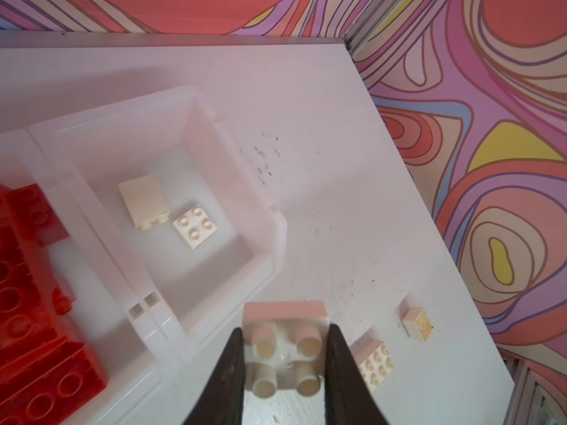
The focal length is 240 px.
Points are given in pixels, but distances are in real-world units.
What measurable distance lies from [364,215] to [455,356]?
0.880ft

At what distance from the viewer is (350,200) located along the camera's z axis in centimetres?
37.9

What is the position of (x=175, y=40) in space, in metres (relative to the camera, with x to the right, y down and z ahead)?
(-0.146, -0.217, 0.312)

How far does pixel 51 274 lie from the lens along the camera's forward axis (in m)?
0.155

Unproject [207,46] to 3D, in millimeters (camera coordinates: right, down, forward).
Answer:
(-105, -213, 319)

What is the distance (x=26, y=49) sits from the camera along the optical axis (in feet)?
0.709

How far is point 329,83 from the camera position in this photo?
431 millimetres

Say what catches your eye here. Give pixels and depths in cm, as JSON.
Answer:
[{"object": "small white brick", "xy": [417, 323], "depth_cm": 35.2}, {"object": "end container", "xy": [236, 156], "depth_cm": 20.8}, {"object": "studs-up white brick", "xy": [195, 226], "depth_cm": 24.0}, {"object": "table", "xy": [338, 184], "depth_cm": 37.6}, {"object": "long white brick", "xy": [375, 362], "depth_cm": 29.8}, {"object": "white lego", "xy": [285, 350], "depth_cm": 8.7}]

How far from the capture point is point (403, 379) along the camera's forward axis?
33.9 centimetres

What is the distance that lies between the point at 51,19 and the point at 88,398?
13.27 inches

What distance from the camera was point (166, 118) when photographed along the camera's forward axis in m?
0.202

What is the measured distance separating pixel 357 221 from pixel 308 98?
0.204 metres

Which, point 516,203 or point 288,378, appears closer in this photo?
point 288,378

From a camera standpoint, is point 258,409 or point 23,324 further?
point 258,409

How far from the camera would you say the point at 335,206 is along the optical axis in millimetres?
360

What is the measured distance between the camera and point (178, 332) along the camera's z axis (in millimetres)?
163

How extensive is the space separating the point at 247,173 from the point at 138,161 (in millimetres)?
116

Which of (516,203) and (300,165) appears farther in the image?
(516,203)
